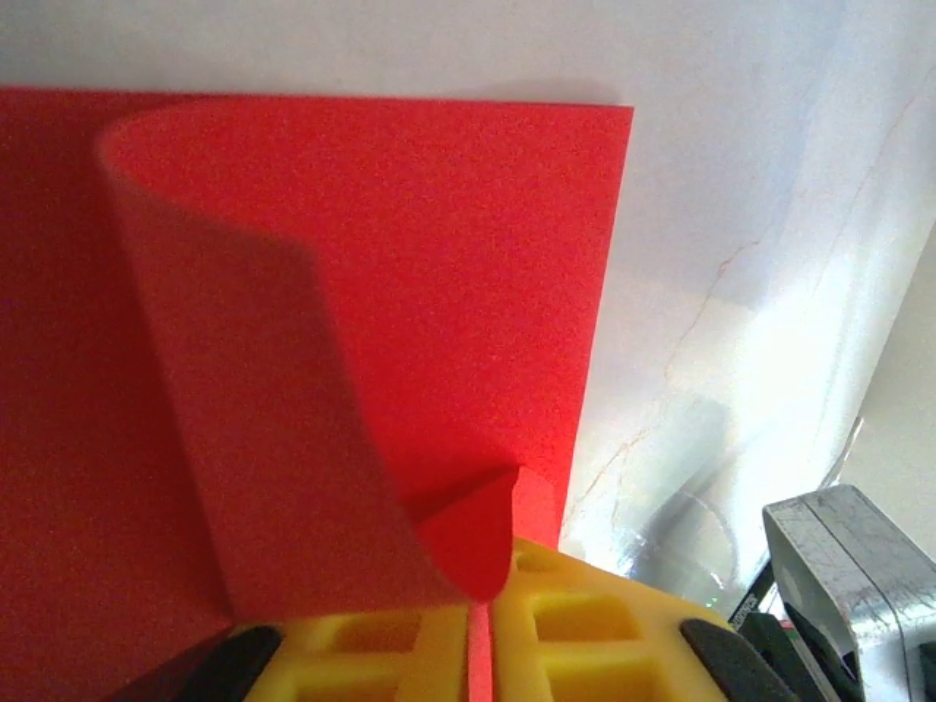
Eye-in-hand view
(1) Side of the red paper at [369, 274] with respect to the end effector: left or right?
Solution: left
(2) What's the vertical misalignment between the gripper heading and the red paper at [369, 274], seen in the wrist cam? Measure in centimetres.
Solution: up 5.3
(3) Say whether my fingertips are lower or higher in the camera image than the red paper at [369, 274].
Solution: lower
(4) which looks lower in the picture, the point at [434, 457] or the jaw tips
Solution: the jaw tips
